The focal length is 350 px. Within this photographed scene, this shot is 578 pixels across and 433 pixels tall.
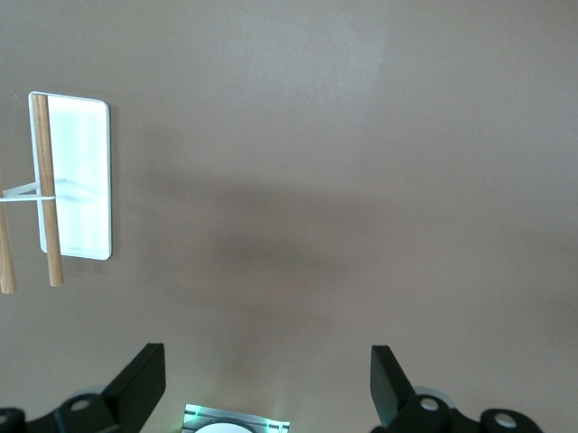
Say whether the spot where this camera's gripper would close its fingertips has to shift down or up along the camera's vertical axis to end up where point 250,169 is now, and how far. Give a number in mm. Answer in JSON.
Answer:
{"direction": "up", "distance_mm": 137}

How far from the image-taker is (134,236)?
543 mm

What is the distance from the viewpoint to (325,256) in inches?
21.68

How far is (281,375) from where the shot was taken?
24.49 inches

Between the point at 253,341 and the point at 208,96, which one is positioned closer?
the point at 208,96

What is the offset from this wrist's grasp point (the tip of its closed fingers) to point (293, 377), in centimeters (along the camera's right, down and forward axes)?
(1.2, 21.9, 45.9)

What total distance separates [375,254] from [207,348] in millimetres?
330

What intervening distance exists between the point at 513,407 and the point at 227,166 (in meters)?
0.67

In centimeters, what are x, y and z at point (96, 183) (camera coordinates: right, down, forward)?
(-28.8, -5.4, 51.2)

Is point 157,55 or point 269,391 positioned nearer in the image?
point 157,55

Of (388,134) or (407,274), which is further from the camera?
(407,274)

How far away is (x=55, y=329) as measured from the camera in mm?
598

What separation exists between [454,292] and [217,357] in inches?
16.44

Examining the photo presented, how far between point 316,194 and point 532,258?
35.8cm

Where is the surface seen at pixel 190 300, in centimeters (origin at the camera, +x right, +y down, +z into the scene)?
(-16.8, 13.3, 57.7)

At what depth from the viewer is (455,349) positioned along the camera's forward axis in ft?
1.97

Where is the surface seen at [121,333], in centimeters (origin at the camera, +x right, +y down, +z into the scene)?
(-29.4, 19.5, 59.9)

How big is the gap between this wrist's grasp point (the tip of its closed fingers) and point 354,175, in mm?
383

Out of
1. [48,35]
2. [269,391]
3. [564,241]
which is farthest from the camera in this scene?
[269,391]

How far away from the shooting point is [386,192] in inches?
20.41

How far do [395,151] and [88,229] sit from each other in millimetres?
474

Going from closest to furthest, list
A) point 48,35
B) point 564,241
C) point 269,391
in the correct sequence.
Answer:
1. point 48,35
2. point 564,241
3. point 269,391

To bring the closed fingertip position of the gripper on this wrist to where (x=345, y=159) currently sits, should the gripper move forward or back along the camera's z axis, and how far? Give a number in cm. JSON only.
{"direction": "forward", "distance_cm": 34.0}

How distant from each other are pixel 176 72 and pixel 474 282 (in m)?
0.55

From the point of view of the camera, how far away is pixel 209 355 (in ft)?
2.00

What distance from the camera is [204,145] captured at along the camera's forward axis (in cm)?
50.0

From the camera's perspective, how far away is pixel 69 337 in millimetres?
603
